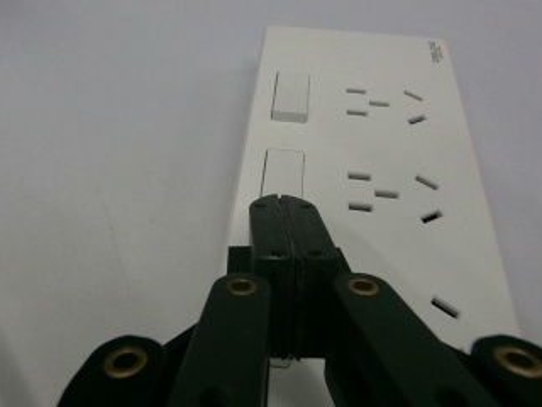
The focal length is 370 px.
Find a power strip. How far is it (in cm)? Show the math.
Position in the image: (358, 144)
Opposite edges: (244, 157), (484, 200)
Span in the image = √((484 - 244)² + (200 - 157)²) = 244 px
Real span ≈ 8.3 cm
Depth = focal length × real span / span in the image = 370 × 8.3 / 244 = 12.6 cm
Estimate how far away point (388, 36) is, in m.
0.17
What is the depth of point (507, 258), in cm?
13.8
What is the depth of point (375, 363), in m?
0.05
